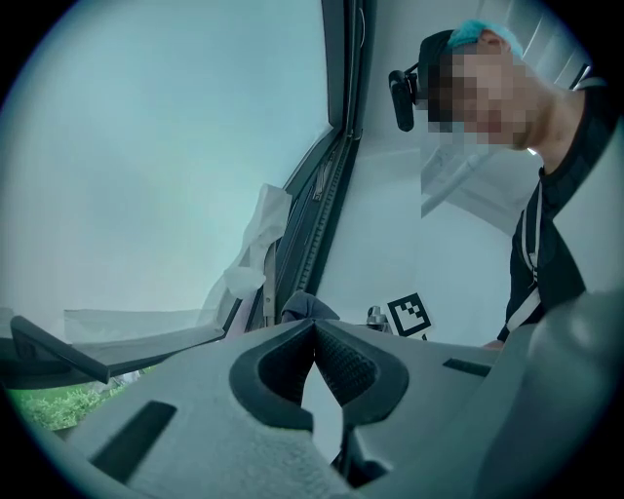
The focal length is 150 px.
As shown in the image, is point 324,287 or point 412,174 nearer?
point 324,287

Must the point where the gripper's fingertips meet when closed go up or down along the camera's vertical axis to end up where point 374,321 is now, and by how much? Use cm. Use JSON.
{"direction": "down", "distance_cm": 4.8}

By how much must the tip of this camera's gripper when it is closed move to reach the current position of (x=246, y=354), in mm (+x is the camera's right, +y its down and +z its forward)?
(-40, -1, -51)

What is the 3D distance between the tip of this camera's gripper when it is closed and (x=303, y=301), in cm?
12.9

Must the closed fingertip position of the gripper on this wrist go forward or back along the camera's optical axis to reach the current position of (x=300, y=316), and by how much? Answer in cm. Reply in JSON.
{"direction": "forward", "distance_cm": 10.7}

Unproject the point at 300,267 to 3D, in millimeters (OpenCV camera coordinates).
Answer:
(-27, 48, 355)

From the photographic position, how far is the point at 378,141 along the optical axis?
0.503 m

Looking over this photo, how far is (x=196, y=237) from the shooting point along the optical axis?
215mm

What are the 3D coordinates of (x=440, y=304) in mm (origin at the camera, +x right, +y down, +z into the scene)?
(910, 405, 810)

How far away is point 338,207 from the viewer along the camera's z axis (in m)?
0.432

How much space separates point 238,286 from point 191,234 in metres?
0.141

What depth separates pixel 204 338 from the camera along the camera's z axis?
0.860 feet

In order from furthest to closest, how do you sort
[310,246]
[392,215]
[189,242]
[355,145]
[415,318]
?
[355,145] → [392,215] → [310,246] → [189,242] → [415,318]

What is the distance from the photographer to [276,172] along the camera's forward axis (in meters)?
0.348

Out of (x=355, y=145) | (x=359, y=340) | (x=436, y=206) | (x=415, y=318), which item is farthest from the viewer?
(x=436, y=206)

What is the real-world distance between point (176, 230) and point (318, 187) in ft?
1.205

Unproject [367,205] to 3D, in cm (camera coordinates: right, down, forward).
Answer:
(17.3, -13.5, 43.7)

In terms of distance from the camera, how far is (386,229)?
0.407 metres

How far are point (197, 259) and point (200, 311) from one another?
139mm

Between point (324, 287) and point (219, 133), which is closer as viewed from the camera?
point (219, 133)

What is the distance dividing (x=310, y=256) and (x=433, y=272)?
1097mm

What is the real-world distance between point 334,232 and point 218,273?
1.052ft

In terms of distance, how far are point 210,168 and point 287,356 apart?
26.4 centimetres

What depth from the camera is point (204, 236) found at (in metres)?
0.229

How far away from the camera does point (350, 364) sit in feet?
0.219

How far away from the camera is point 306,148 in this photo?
42.1cm

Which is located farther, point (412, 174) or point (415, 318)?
point (412, 174)
